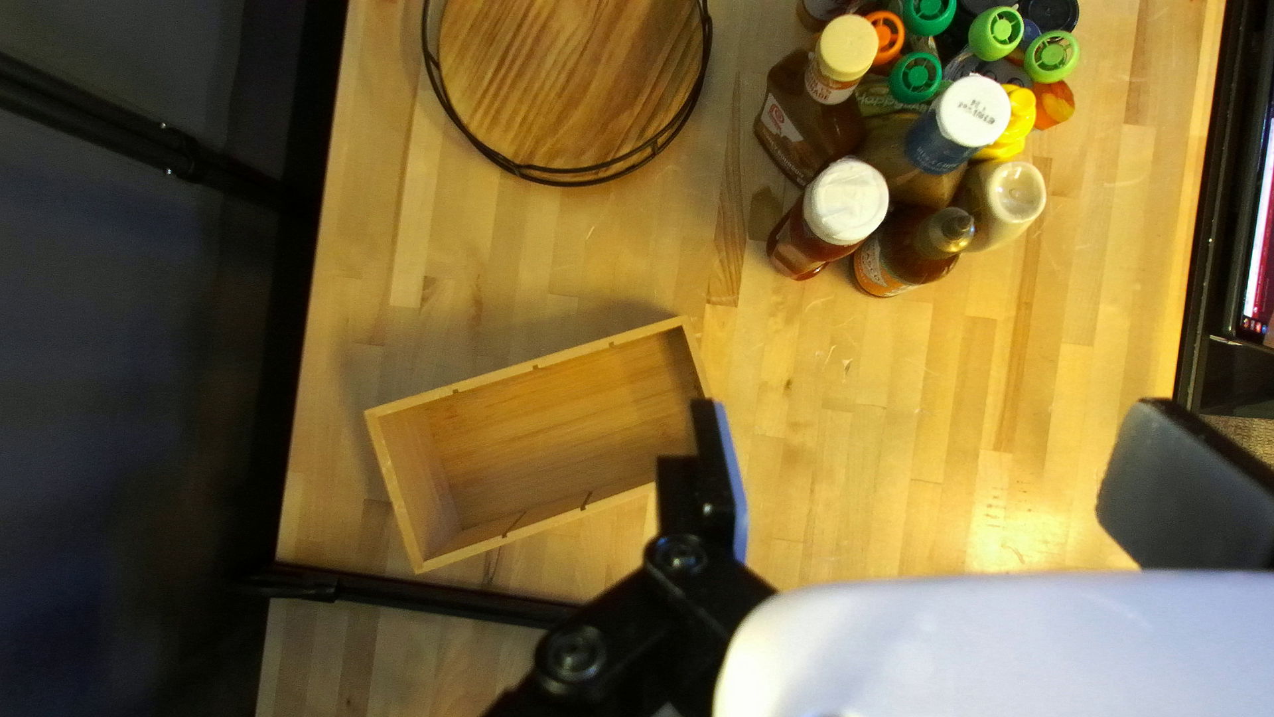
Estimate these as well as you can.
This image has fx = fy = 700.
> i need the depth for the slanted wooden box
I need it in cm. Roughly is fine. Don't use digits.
Sixty-one centimetres.
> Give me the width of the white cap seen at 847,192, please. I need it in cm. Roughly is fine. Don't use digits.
Six centimetres.
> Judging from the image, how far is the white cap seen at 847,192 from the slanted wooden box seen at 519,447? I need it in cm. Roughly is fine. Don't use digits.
Thirty-four centimetres.
